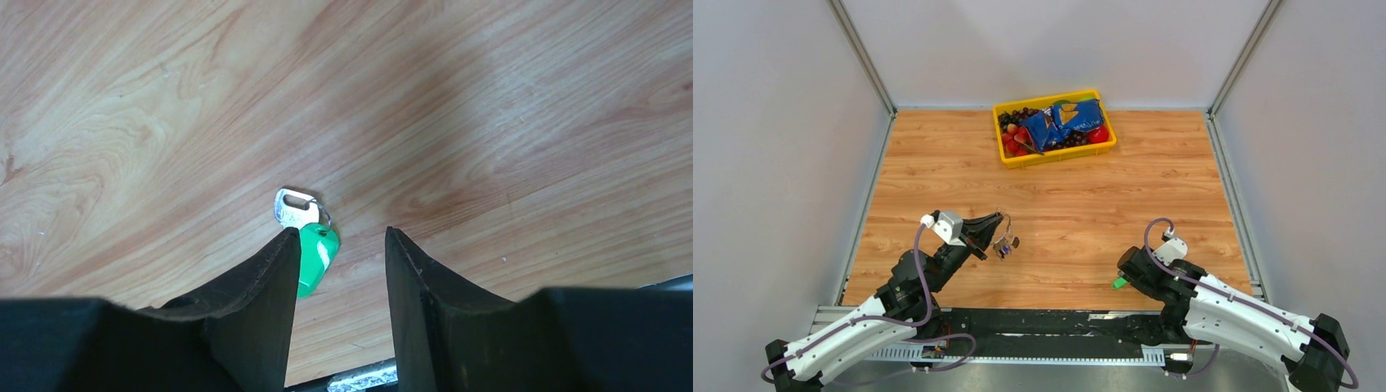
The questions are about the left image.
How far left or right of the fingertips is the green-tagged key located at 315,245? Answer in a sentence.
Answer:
Measured sideways from the fingers, the position of the green-tagged key located at 315,245 is 0.3 in to the left.
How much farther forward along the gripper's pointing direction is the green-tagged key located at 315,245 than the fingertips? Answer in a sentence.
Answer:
Along the gripper's pointing direction, the green-tagged key located at 315,245 lies ahead of the fingertips by 0.4 in.
